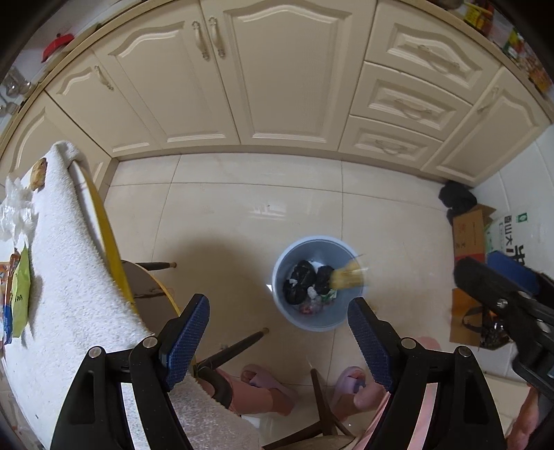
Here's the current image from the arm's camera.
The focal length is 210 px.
The distance from the camera to the surface at x=121, y=86 is 42.0 cm.
The distance of the surface at x=121, y=86 from the surface at x=125, y=216 is about 60.9 cm.
From where the picture was taken, the surface at x=247, y=112 is about 58.6 cm away.
From the lens, the surface at x=357, y=373 is about 61.7 cm away.
Looking through the camera, the surface at x=398, y=95 is about 41.8 cm away.
